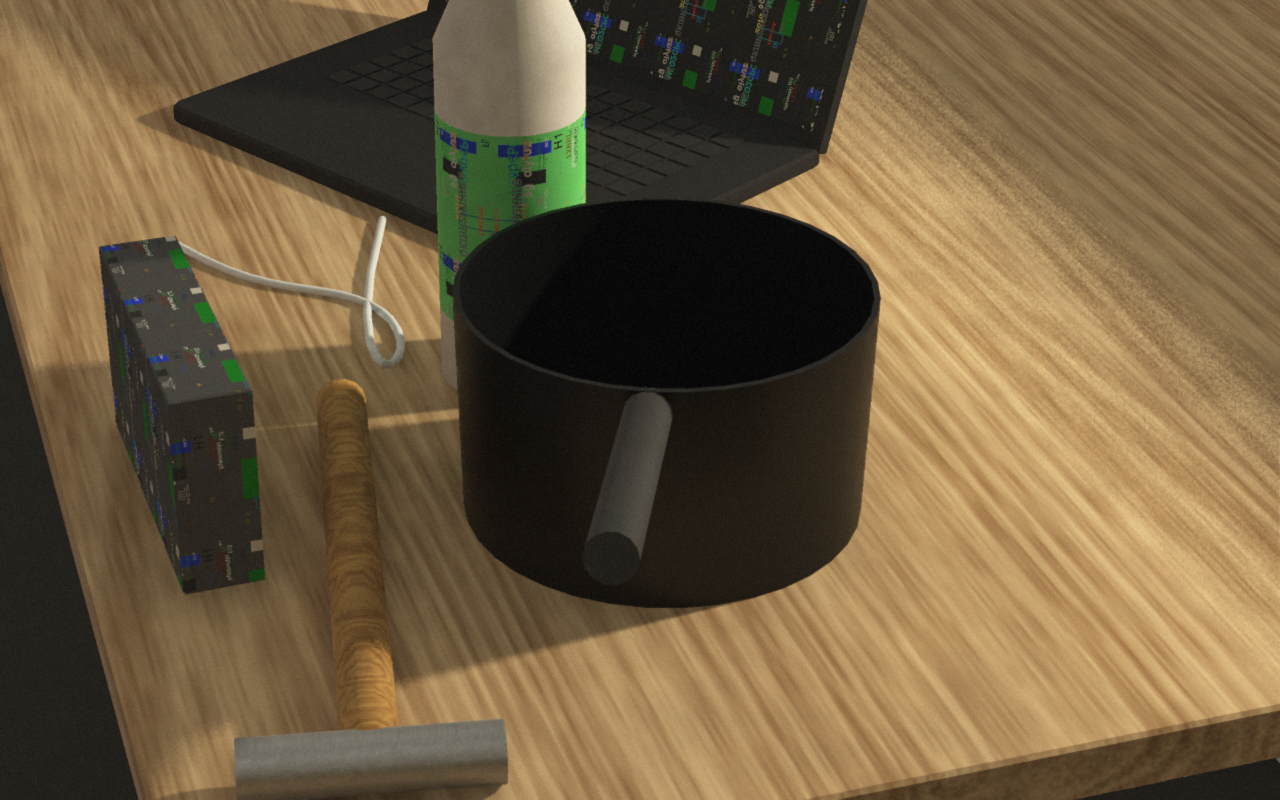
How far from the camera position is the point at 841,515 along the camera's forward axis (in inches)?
48.76

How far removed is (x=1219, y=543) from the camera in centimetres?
126.3

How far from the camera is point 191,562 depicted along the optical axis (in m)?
1.205

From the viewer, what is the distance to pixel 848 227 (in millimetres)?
1560

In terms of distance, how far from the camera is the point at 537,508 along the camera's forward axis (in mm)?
1203

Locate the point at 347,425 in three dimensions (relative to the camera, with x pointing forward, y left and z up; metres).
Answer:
(1.299, 0.144, -0.013)

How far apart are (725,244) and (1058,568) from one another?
0.236m

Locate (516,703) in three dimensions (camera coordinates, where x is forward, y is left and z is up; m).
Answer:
(1.143, 0.053, -0.131)

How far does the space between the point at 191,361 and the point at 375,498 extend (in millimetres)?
120

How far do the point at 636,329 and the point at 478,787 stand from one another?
1.093 feet

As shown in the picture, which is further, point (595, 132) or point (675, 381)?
point (595, 132)

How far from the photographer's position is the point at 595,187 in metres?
1.576

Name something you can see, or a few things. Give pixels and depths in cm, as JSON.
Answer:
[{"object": "box", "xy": [183, 414], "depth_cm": 116.8}, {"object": "pot", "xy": [668, 326], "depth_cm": 135.3}]

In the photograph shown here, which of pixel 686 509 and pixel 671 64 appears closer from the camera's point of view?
pixel 686 509

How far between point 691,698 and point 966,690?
121mm

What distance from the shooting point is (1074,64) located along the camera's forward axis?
178.5cm

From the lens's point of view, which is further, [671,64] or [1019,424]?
[671,64]

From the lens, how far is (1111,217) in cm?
157.6
